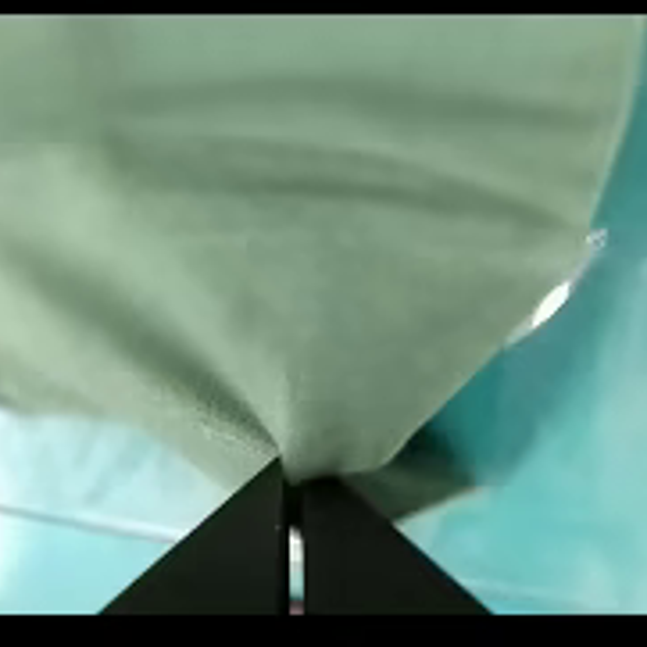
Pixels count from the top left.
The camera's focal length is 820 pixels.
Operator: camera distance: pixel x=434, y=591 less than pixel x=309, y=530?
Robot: yes
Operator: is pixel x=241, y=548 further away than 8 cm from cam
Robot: yes
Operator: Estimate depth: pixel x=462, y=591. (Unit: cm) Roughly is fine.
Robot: 11 cm
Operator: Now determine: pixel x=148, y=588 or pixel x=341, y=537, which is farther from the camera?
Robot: pixel x=341, y=537
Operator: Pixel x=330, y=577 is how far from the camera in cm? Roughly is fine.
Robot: 12 cm
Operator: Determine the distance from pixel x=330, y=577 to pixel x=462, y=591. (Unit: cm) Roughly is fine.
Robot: 2 cm
